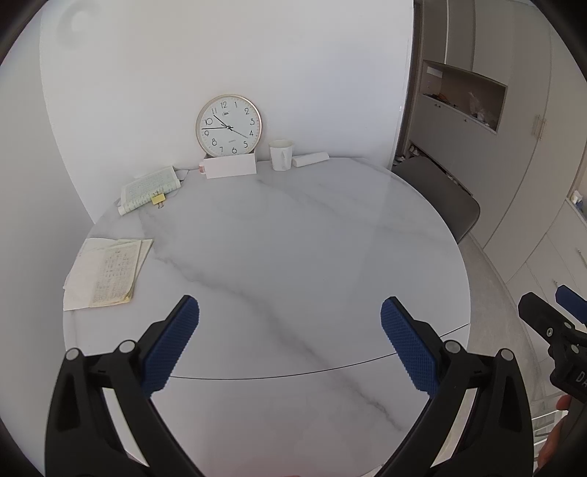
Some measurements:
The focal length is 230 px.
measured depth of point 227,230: 59 cm
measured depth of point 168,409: 28 cm
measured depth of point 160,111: 65 cm
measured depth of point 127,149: 71 cm
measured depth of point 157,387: 6 cm
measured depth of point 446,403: 4 cm
